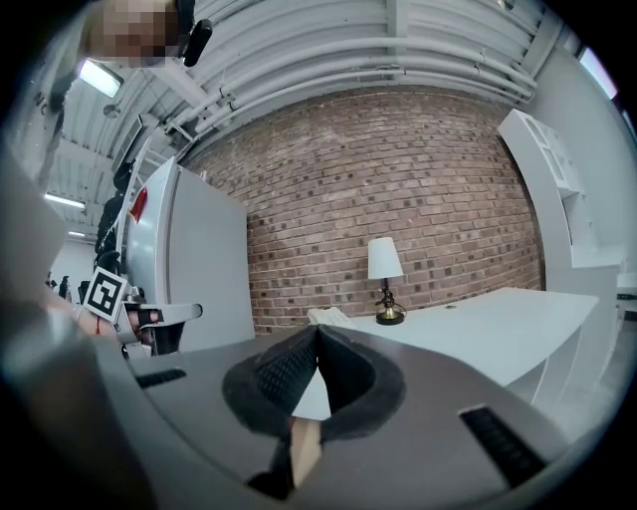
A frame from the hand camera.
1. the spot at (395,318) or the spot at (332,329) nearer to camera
The spot at (332,329).
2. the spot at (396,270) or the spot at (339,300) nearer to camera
The spot at (396,270).
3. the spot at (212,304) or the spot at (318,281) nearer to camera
The spot at (212,304).
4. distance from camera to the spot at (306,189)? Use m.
0.902 m.
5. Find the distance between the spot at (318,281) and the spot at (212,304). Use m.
0.547 m.
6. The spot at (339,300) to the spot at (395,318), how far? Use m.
0.305 m.
